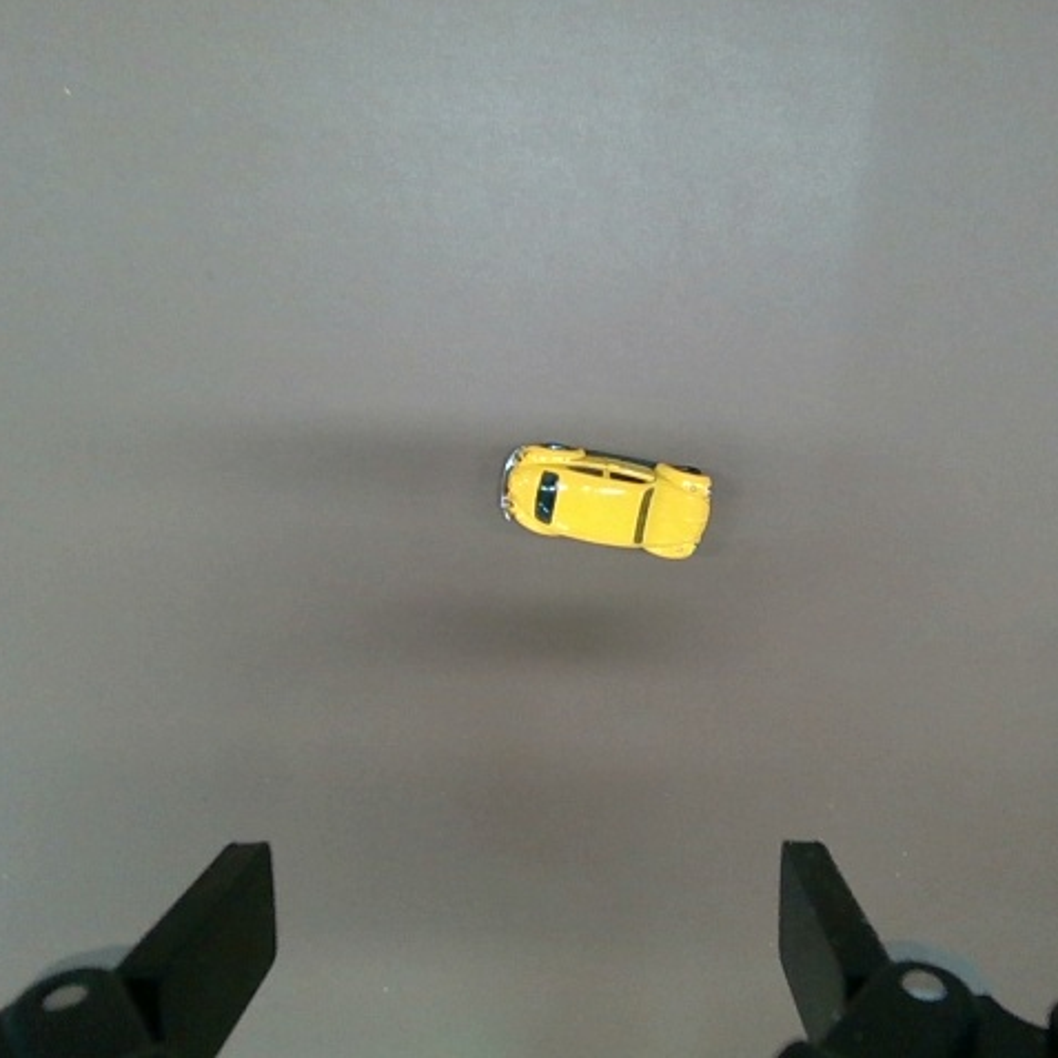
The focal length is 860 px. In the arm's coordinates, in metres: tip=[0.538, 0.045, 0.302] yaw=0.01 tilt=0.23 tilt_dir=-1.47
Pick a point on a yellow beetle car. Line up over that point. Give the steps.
Yellow beetle car: at (599, 497)
Where the gripper would land: (550, 486)
Error right in the image ≈ 0.024 m
Error up in the image ≈ -0.005 m
Image right, in the arm's axes = (cos(yaw), sin(yaw)) = (cos(0.01), sin(0.01)) = (1.000, 0.010)
Image up, in the arm's axes = (-sin(yaw), cos(yaw)) = (-0.010, 1.000)
Move = error right * image right + error up * image up = 0.024 * (1.000, 0.010) + (-0.005) * (-0.010, 1.000) = (0.024, -0.005) m
Target = tip + move = (0.538, 0.045) + (0.024, -0.005) = (0.562, 0.040) m
Length of the move = sqrt(0.024^2 + (-0.005)^2) = 0.025 m
Lined up before the move (within 0.02 m)? 0.025 >= 0.02, so no
